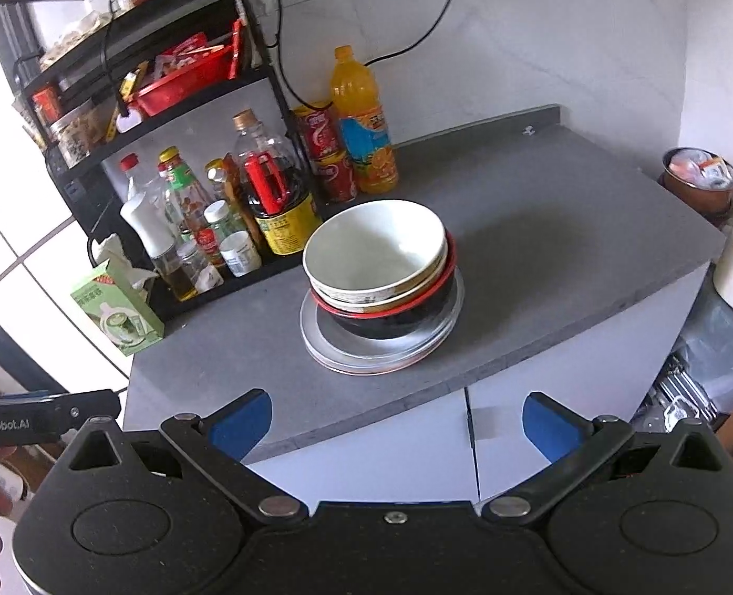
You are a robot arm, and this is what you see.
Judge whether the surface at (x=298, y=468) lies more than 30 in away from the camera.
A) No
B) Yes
A
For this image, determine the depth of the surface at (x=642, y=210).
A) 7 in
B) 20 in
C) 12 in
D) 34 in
B
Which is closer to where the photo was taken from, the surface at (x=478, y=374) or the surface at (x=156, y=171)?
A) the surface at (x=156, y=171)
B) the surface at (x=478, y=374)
B
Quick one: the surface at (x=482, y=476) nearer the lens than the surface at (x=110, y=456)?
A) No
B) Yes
A
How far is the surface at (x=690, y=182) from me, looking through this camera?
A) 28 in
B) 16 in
A
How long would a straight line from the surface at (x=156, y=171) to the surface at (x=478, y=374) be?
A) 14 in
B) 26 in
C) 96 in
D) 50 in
B
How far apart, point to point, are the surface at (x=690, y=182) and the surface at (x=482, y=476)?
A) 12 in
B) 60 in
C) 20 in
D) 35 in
D
